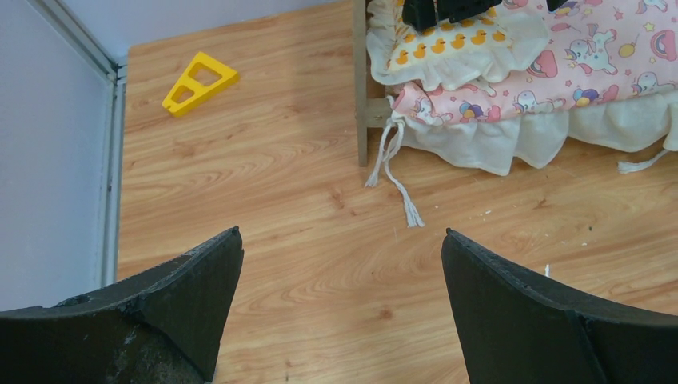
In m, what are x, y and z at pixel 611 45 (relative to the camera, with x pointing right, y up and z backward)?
(0.302, 0.170, -0.388)

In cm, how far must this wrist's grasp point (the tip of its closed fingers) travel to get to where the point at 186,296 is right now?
7.0

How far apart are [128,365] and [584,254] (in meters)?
0.515

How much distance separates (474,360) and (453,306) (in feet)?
0.076

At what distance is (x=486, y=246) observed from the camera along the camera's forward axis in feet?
1.494

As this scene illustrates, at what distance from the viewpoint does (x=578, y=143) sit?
0.507 metres

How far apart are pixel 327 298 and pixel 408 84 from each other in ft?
0.920

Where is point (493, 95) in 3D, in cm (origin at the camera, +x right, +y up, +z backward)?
(16.7, 11.2, -38.6)

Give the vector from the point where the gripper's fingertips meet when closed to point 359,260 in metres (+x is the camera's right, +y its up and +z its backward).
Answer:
(0.020, -0.069, -0.309)

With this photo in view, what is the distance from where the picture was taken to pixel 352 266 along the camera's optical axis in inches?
17.95

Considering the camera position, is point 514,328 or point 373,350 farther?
point 373,350

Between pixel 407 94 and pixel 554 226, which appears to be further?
pixel 554 226

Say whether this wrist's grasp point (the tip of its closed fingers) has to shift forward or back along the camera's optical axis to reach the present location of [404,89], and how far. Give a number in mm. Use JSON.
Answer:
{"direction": "forward", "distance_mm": 243}

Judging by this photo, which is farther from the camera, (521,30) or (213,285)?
(521,30)

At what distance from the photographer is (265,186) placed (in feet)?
1.687

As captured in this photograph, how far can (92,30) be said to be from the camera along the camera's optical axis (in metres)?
0.615

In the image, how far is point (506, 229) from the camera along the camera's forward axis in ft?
1.517

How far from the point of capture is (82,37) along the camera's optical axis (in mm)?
604

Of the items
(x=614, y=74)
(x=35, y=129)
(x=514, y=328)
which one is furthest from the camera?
(x=35, y=129)

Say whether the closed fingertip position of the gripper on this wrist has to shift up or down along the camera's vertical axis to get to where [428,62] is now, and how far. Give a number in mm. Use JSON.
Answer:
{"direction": "up", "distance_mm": 167}

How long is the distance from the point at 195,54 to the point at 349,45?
28.8 centimetres

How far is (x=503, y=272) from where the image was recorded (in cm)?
9.6

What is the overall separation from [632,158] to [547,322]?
1.846 ft

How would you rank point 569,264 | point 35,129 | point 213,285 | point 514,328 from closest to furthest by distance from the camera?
1. point 514,328
2. point 213,285
3. point 569,264
4. point 35,129

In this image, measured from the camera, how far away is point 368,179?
0.487m

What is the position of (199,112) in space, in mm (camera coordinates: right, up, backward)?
(-246, 140, -581)

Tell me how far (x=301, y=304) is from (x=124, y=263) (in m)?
0.261
